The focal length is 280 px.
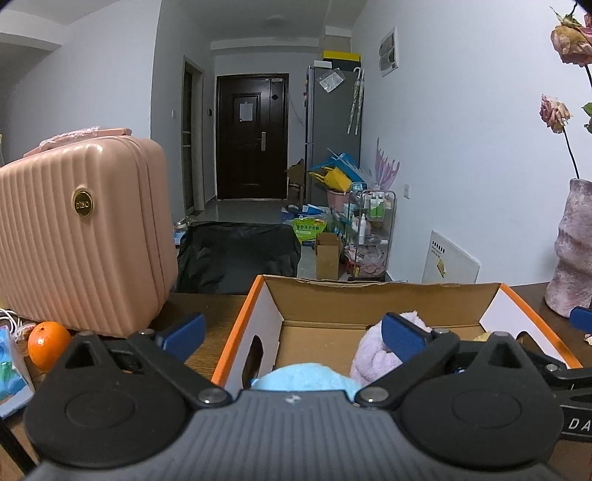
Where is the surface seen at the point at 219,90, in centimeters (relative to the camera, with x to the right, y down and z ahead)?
(-122.3, -255.0, 388.2)

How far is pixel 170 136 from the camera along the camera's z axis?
2.567 metres

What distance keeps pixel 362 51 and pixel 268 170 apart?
2573 mm

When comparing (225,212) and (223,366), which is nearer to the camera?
(223,366)

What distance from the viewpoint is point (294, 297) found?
32.7cm

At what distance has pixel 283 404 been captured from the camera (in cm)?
5.6

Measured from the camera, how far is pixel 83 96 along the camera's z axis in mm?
1834

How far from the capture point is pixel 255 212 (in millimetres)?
3868

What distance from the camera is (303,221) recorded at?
2564mm

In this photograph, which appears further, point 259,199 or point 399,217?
point 259,199

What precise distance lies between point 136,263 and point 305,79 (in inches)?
178.85

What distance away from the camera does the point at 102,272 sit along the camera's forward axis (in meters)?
0.236

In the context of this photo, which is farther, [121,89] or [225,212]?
[225,212]

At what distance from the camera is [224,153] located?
14.092 ft

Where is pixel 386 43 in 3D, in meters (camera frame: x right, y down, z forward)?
(0.697, -1.549, 1.593)

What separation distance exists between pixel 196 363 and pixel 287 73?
4602 mm

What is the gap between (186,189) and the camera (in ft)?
10.911

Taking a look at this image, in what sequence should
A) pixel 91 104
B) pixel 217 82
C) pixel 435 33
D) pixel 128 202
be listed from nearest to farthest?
1. pixel 128 202
2. pixel 435 33
3. pixel 91 104
4. pixel 217 82

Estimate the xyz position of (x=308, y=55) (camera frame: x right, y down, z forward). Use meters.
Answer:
(0.234, -3.097, 3.697)

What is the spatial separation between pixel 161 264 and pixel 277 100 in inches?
173.49

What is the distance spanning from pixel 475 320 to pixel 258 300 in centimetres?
29.8

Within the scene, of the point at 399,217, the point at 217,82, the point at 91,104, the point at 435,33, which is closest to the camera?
the point at 435,33

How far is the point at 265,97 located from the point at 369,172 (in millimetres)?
2629
